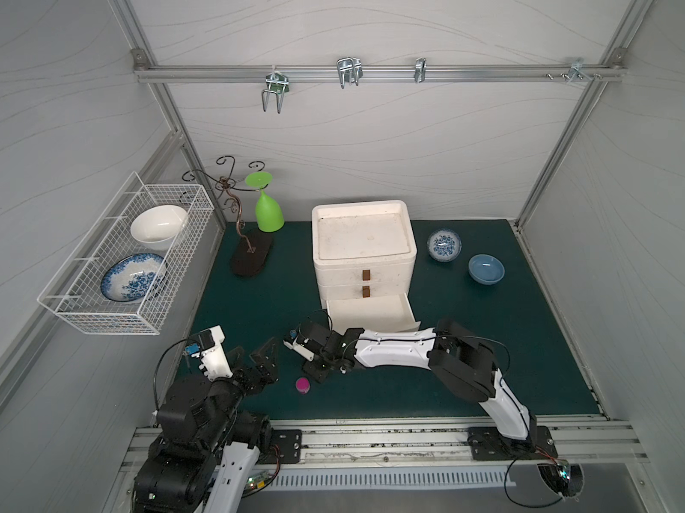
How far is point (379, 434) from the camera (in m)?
0.771
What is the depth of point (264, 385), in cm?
56.2
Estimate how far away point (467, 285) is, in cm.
107.2
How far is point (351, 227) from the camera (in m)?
0.898
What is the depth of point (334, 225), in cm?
90.1
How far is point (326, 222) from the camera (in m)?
0.911
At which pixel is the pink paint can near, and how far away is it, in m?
(302, 384), 0.819 m
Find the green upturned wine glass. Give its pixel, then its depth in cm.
(269, 217), 94.5 cm
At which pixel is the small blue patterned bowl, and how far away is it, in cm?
(445, 245), 114.0 cm
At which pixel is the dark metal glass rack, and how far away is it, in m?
(246, 260), 1.101 m
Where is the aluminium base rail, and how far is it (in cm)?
(395, 443), 76.3 cm
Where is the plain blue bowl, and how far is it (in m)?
(487, 269), 1.076 m
